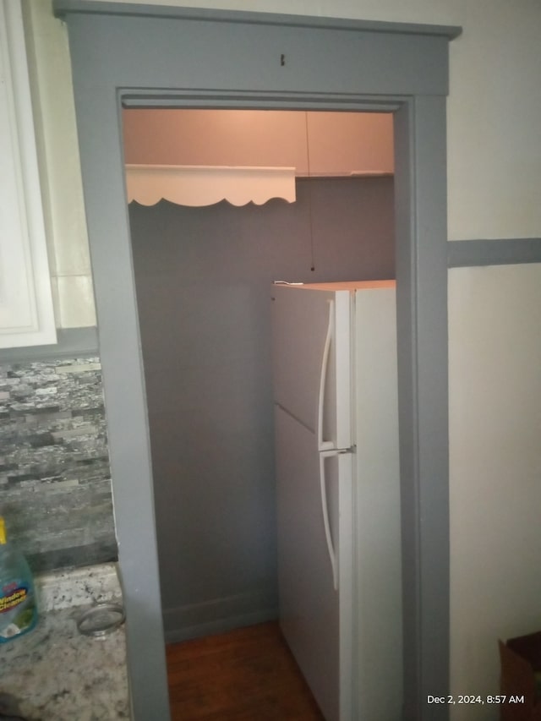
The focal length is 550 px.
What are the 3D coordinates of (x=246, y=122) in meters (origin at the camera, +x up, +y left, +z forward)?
(1.01, 0.10, 2.32)

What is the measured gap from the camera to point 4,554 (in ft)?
4.10

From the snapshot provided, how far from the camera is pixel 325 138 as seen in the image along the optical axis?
2426 mm

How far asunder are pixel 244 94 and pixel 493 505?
1355mm

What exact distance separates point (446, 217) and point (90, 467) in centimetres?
114

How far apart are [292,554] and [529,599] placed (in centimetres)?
91

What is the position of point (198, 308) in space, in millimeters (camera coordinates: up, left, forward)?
(223, 313, 2379)

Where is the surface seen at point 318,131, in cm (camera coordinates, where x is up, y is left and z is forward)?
(101, -21, 242)

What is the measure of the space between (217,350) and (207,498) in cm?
68

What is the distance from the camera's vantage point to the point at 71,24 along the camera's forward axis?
115 cm

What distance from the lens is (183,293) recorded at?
2354mm

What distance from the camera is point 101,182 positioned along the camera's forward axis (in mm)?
1207

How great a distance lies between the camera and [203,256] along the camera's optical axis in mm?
2359

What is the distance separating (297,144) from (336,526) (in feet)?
5.27

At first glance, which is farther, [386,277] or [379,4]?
[386,277]

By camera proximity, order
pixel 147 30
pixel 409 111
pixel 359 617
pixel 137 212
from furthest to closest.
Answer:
1. pixel 137 212
2. pixel 359 617
3. pixel 409 111
4. pixel 147 30

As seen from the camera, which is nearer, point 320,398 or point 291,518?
point 320,398

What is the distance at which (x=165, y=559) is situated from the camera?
8.20 ft

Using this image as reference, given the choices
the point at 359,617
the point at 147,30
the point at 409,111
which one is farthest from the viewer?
the point at 359,617

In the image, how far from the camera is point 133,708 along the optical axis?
135 centimetres

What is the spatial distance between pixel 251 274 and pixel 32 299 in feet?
4.87

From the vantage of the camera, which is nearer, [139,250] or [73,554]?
[73,554]

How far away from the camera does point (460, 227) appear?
1513mm
